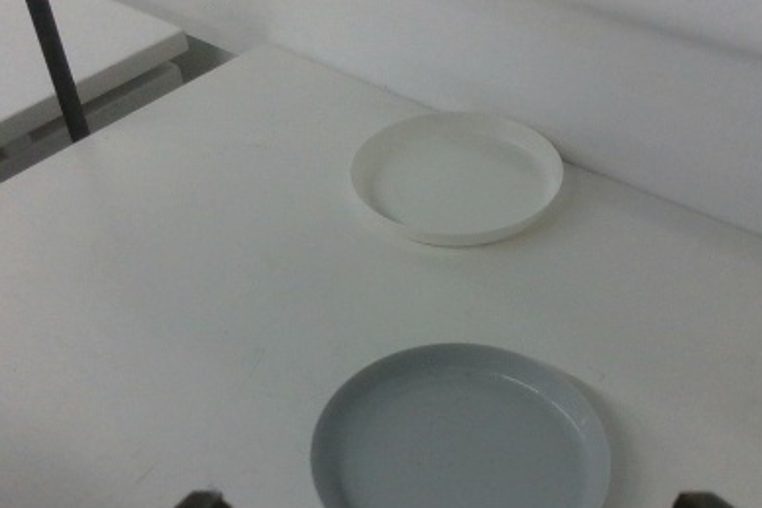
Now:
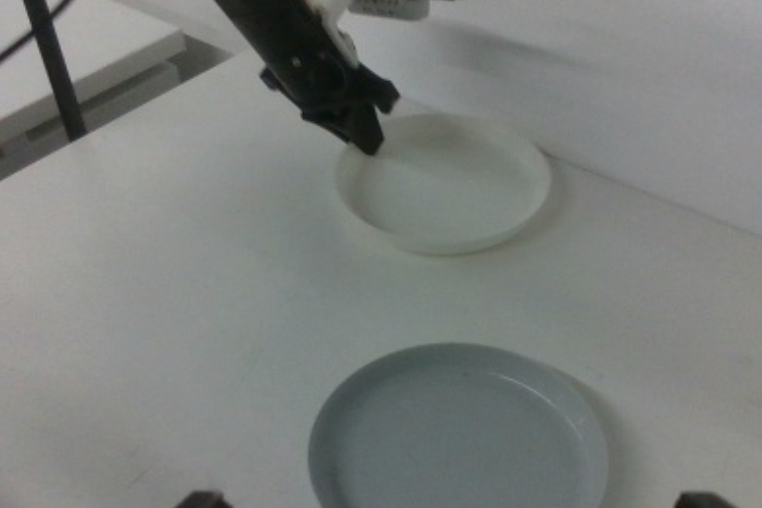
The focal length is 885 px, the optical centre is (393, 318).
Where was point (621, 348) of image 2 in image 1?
[624, 348]
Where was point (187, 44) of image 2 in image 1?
[190, 44]
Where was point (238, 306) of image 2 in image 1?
[241, 307]
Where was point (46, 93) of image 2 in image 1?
[48, 92]
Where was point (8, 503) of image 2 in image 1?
[12, 503]
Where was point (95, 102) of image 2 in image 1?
[97, 104]
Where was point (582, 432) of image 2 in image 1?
[585, 433]
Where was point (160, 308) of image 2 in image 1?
[162, 309]
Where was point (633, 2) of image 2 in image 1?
[636, 1]
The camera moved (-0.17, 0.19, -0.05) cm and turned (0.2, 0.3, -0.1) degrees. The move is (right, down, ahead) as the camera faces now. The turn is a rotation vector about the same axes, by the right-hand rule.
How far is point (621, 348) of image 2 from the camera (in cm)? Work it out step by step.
Match in image 1: (624, 348)
Lens distortion: small
Without the rotation = (624, 348) rotated by (-0.2, -0.3, 0.1) degrees = (619, 351)
Shift in y = 351 - 348 = 3 px, too small to triangulate
Depth ≈ 62.4 cm
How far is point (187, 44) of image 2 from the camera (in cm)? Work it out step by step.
Match in image 1: (190, 44)
Lens distortion: small
Without the rotation = (190, 44) rotated by (-0.2, -0.3, 0.1) degrees = (186, 47)
Shift in y = 47 - 44 = 3 px, too small to triangulate
Depth ≈ 106.1 cm
